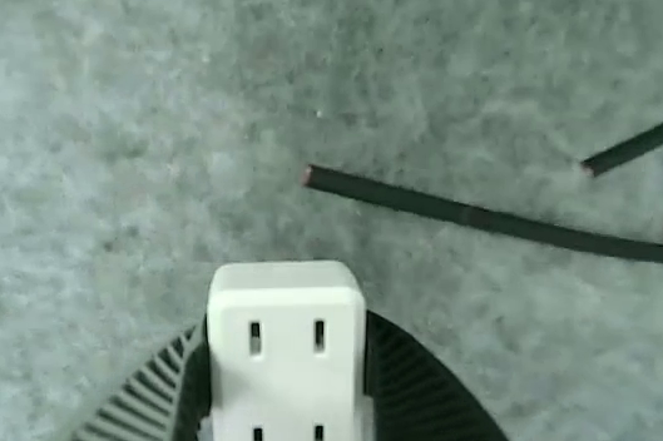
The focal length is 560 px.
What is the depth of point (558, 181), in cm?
14.3
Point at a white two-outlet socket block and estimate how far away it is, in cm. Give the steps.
Position in the image: (286, 322)
Edge pixels: (213, 392), (361, 392)
Span in pixels = 361 - 213 = 148 px
Real span ~ 3.0 cm
Distance = focal length * real span / span in pixels = 560 * 3.0 / 148 = 11.4 cm
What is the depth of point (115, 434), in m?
0.088
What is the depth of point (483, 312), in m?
0.160
